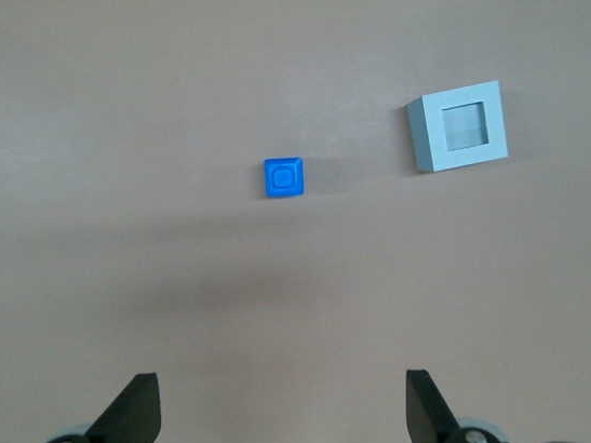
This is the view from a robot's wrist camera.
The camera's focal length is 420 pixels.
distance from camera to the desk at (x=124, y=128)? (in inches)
About 22.4 inches
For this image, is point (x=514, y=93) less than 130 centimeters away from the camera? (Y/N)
Y
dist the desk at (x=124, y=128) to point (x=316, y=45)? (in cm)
About 27.7 centimeters
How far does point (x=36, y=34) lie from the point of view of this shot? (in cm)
About 55.5 centimeters
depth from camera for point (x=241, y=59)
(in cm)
About 55.0 centimeters
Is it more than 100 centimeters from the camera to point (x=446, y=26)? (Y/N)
N
